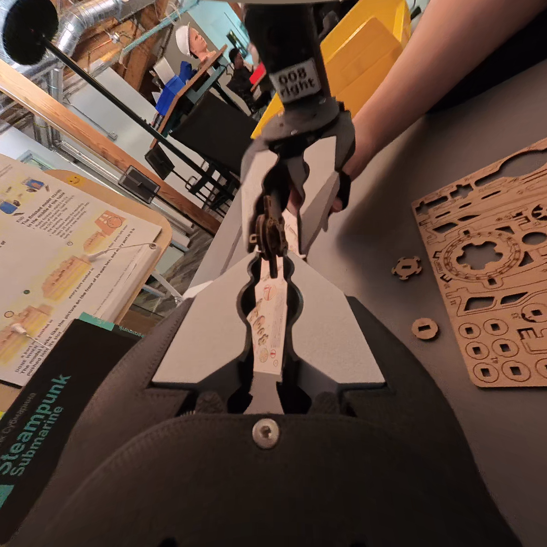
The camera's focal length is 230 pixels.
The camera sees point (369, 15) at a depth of 440 mm.
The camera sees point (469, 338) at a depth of 139 mm.
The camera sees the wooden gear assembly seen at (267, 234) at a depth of 141 mm.
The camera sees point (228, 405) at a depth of 243 mm.
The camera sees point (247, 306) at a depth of 106 mm.
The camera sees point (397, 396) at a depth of 61 mm.
